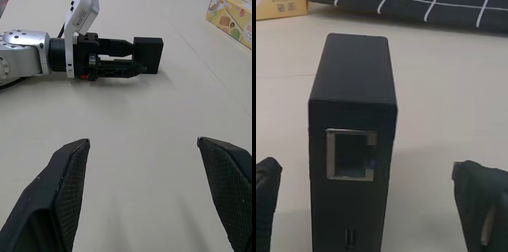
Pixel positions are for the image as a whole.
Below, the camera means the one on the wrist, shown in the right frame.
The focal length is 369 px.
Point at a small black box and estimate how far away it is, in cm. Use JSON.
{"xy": [351, 153], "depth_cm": 8.8}
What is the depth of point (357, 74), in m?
0.097
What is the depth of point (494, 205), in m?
0.076
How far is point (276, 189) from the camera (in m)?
0.103
